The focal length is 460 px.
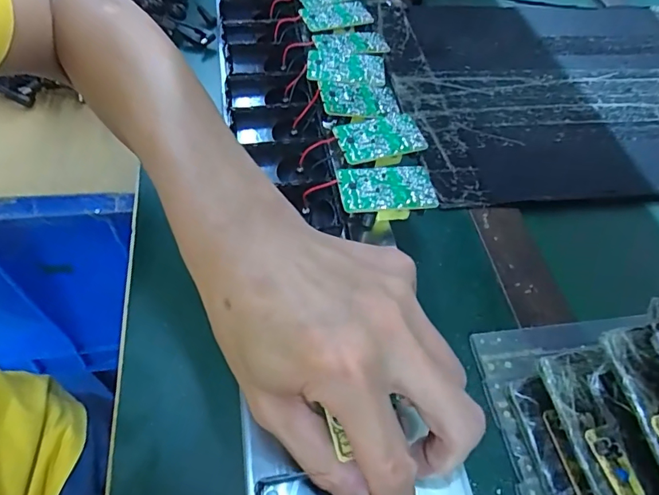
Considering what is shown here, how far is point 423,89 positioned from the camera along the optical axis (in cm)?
51.1

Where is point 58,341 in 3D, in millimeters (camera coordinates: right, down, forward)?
(-360, 125, 618)

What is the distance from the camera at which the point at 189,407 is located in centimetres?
31.2

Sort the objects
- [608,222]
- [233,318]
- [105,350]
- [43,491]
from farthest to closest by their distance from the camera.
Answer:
[105,350] > [608,222] > [43,491] > [233,318]

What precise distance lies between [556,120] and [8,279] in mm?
613

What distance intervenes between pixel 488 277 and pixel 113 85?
30.5 cm

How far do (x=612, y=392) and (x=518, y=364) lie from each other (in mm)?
82

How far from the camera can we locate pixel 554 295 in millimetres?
369

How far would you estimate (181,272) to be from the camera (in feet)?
1.257

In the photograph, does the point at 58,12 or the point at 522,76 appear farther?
the point at 522,76

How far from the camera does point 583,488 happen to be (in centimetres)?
26.7

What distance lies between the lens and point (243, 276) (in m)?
0.197

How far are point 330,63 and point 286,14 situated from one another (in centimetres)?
10.4

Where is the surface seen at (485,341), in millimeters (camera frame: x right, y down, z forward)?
(115, 69, 336)

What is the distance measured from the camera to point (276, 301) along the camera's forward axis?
0.604 ft

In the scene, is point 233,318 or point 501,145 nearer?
point 233,318

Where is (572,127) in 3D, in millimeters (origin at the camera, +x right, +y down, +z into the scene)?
(263, -129, 491)

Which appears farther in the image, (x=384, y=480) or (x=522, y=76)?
(x=522, y=76)

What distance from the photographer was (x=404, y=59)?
21.35 inches

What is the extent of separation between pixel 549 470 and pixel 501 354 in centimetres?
7.9

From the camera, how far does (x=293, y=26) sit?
0.437 m

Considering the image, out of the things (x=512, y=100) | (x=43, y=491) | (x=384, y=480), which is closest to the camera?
(x=384, y=480)

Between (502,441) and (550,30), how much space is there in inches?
21.23
